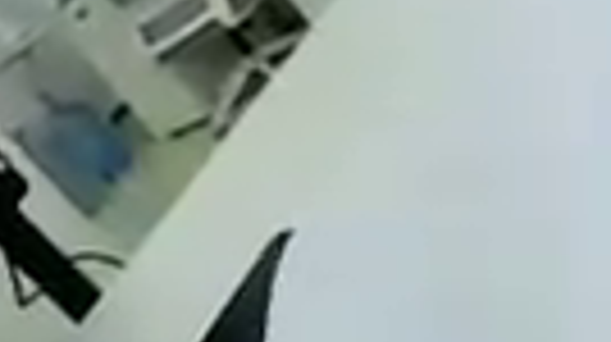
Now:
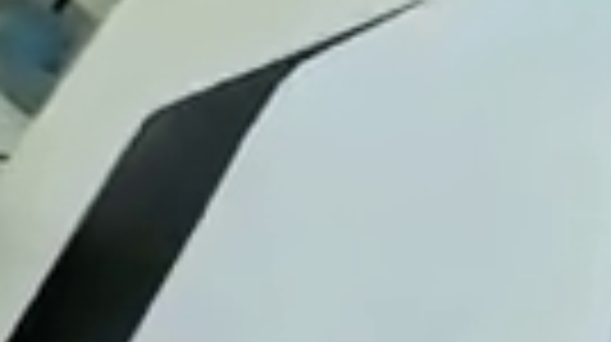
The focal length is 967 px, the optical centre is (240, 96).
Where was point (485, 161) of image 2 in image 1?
[566, 286]
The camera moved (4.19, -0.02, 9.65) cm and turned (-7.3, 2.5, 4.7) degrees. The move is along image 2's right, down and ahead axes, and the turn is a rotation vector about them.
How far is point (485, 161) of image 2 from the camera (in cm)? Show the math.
Same point in image 1: (566, 286)
Lens distortion: too large to triangulate
Depth by eye ≈ 22.4 cm
